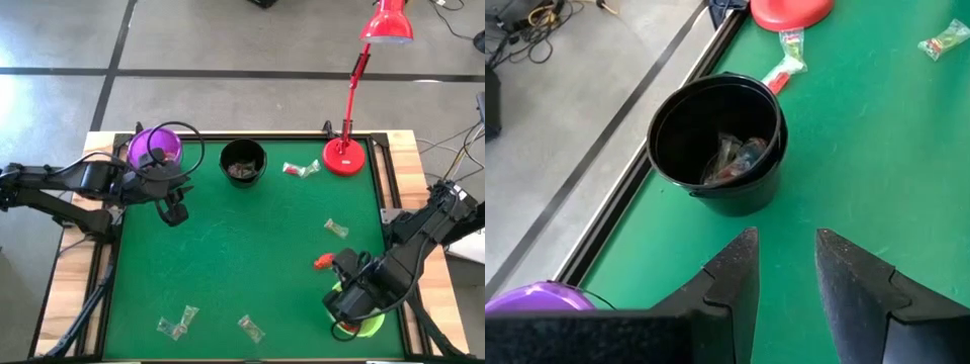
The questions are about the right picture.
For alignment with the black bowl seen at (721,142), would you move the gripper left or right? left
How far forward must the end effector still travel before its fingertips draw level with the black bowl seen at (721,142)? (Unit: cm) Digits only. 33.9
